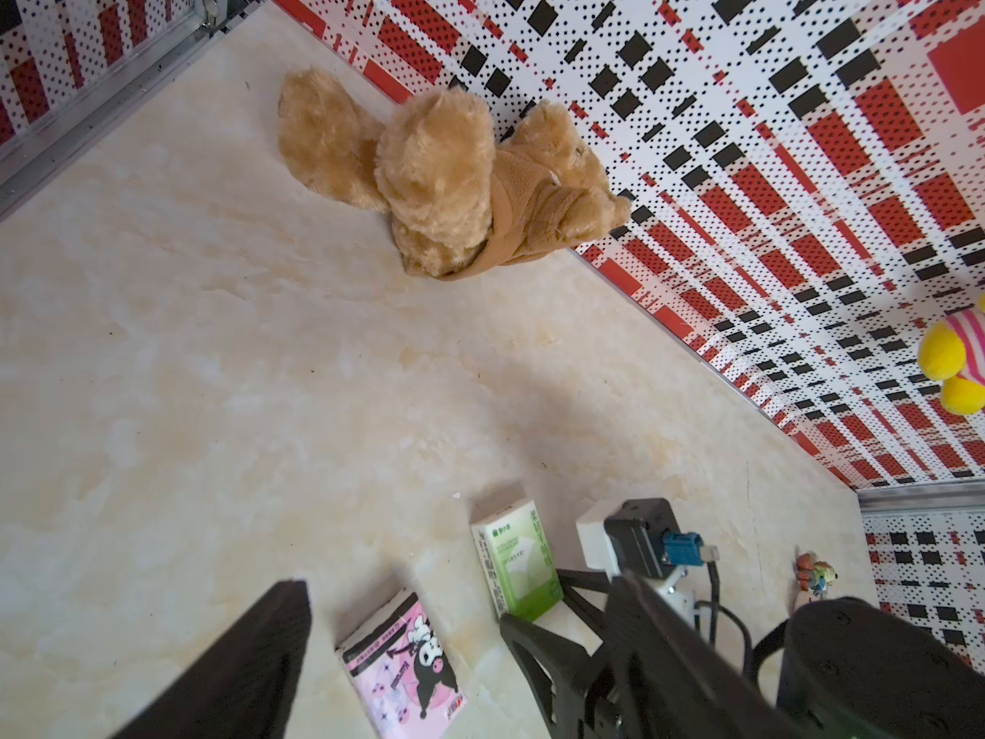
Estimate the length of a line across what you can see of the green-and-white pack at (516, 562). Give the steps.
Real size ≈ 5.5 cm
Edge pixels: (484, 573), (550, 552)
Apparent size = √((550 - 484)² + (573 - 552)²) = 69 px
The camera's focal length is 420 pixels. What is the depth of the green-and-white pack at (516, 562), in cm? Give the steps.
Depth = focal length · real size / apparent size = 420 · 5.5 / 69 = 33.5 cm
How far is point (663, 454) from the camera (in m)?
0.49
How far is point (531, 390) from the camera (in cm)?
41.0
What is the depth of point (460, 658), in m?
0.29
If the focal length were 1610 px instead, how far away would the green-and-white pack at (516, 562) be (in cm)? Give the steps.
Depth = focal length · real size / apparent size = 1610 · 5.5 / 69 = 128.3 cm
